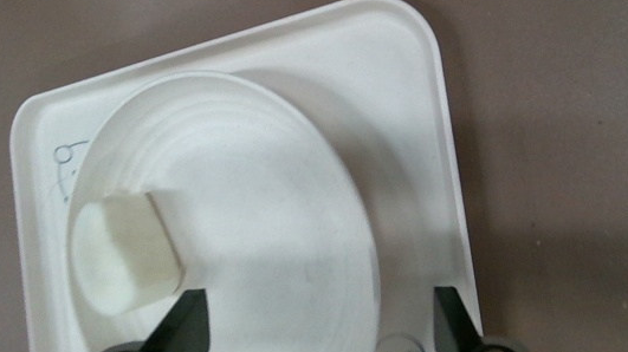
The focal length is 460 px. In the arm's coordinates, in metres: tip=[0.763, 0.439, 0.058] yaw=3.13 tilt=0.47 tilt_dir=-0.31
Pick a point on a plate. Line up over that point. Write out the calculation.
Plate: pixel (257, 199)
Going straight down, the gripper lands at: (381, 262)
Error right in the image ≈ -0.070 m
Error up in the image ≈ 0.028 m
Image right, in the arm's axes = (cos(yaw), sin(yaw)) = (cos(3.13), sin(3.13)) = (-1.000, 0.012)
Image up, in the arm's axes = (-sin(yaw), cos(yaw)) = (-0.012, -1.000)
Move = error right · image right + error up · image up = -0.070 · (-1.000, 0.012) + 0.028 · (-0.012, -1.000) = (0.070, -0.029) m
New position = tip + move = (0.763, 0.439) + (0.070, -0.029) = (0.833, 0.410) m
Distance to move = √(0.070² + (-0.029)²) = 0.076 m
Already lined up (within 0.02 m)? 0.076 ≥ 0.02, so no
